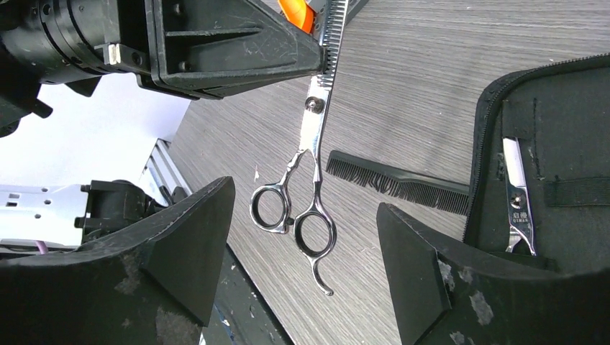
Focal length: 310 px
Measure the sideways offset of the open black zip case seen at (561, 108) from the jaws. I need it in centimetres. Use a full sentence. For the fingers to line up with the open black zip case seen at (561, 108), the hand should shift 16.4 cm to the right.
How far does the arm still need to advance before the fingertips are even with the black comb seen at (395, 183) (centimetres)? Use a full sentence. Looking down the gripper's axis, the fingertips are behind the black comb seen at (395, 183) by 8.1 cm.
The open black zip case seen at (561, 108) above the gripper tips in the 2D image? Yes.
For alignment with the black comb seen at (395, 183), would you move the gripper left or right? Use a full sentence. To line up with the black comb seen at (395, 183), the gripper must shift right.
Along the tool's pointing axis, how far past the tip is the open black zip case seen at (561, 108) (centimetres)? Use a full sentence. The along-axis distance from the fingertips to the open black zip case seen at (561, 108) works out to 7.4 cm.
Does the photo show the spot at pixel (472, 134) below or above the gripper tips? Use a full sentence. The spot at pixel (472, 134) appears above the gripper tips in the photo.
